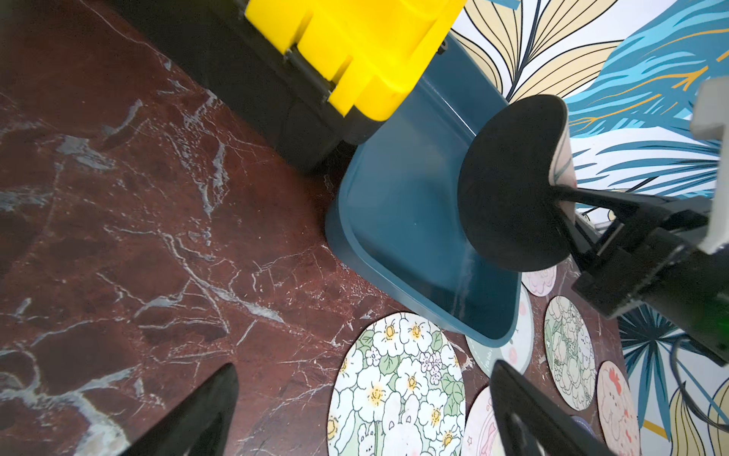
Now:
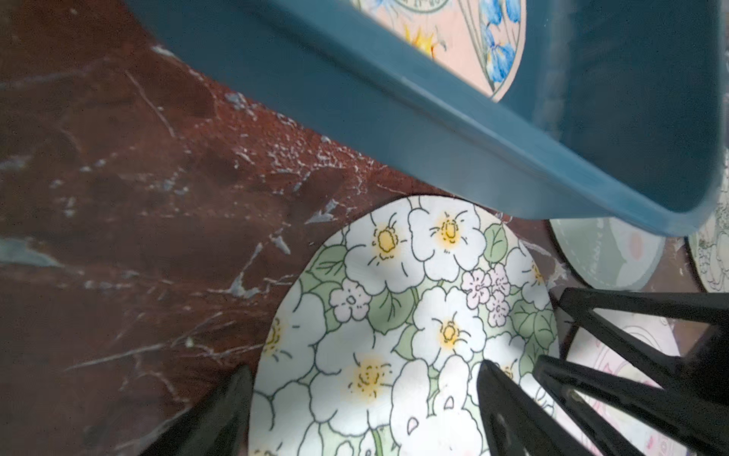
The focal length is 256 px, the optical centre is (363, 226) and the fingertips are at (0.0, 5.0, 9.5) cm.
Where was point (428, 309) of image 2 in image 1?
[403, 368]
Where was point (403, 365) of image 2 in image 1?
[390, 393]
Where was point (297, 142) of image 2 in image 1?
[361, 283]
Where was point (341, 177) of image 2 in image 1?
[375, 300]
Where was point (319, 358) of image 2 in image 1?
[358, 380]
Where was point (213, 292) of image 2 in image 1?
[325, 342]
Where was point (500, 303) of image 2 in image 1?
[437, 372]
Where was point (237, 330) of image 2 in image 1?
[330, 360]
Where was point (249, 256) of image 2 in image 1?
[339, 329]
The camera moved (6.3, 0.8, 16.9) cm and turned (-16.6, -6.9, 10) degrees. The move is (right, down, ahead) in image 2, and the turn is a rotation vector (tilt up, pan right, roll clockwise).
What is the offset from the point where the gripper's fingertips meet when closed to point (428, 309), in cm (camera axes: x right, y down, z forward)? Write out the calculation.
Same point in image 1: (403, 368)
Lens distortion: small, but non-square pixels can throw off triangulation
Depth by eye ~ 13.1 cm
Right of the camera ~ 3.3 cm
Down from the camera ~ 4.0 cm
Offset = (right, down, depth) - fingertips = (3.3, 4.0, 13.1) - (0.0, 5.0, 9.5) = (3.3, -1.0, 3.6) cm
Between the fingers? no
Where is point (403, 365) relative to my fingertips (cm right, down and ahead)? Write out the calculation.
Same point in image 1: (390, 393)
Lens distortion: small, but non-square pixels can throw off triangulation
Depth by eye ~ 12.3 cm
Right of the camera ~ 1.9 cm
Down from the camera ~ 6.3 cm
Offset = (right, down, depth) - fingertips = (1.9, 6.3, 12.3) - (0.0, 5.0, 9.5) = (1.9, 1.3, 2.8) cm
Between the fingers? no
